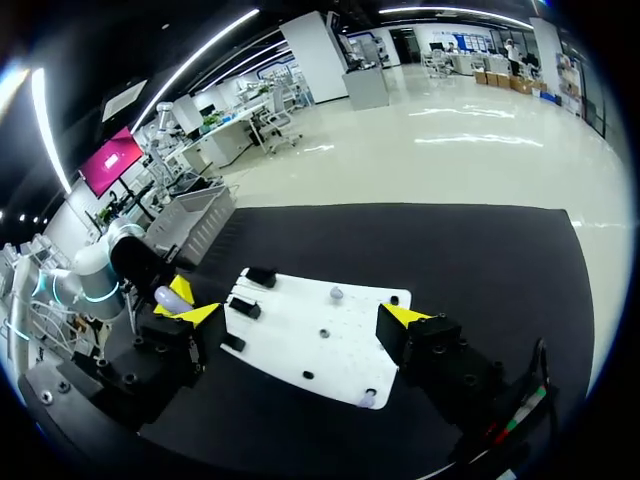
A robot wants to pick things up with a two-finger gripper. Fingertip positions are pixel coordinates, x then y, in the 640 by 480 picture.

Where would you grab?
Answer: [[256, 265], [274, 296]]

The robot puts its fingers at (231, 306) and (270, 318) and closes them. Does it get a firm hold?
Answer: Yes

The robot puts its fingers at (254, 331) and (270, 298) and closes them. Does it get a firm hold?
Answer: Yes

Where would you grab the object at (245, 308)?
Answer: [[244, 322], [255, 300]]

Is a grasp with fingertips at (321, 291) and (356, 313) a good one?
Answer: Yes

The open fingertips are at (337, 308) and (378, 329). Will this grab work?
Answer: No

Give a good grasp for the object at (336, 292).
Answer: [[327, 306], [351, 292]]

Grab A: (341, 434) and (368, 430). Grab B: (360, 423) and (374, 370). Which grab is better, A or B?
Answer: B

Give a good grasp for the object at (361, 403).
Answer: [[352, 396], [385, 396]]

